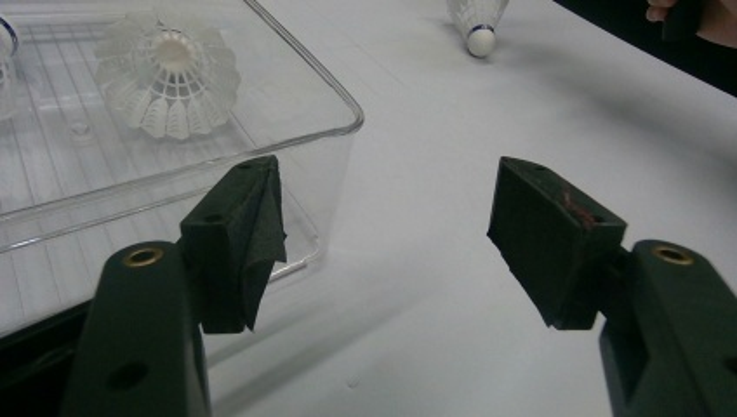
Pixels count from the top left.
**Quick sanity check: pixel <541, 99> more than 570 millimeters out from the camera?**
no

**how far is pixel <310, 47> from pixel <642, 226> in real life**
281 millimeters

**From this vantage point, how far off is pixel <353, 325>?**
157 millimeters

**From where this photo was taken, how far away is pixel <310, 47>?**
314 millimeters

